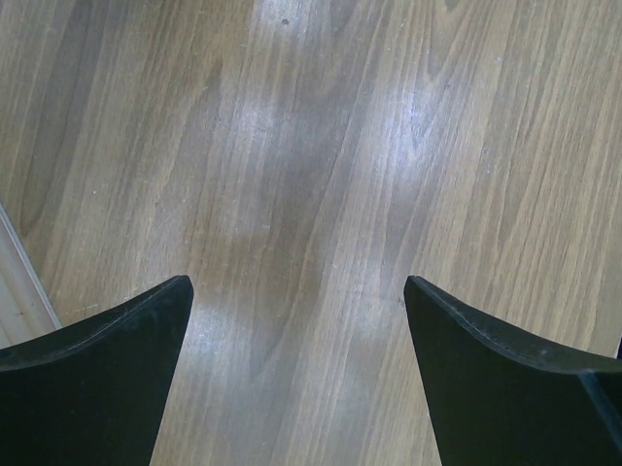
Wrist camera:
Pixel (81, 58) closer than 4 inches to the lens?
no

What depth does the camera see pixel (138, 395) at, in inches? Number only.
4.1

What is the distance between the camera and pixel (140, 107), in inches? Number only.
8.7

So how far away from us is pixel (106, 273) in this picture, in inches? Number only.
8.8

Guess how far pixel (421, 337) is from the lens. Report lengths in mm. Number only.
129

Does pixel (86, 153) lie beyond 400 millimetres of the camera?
no

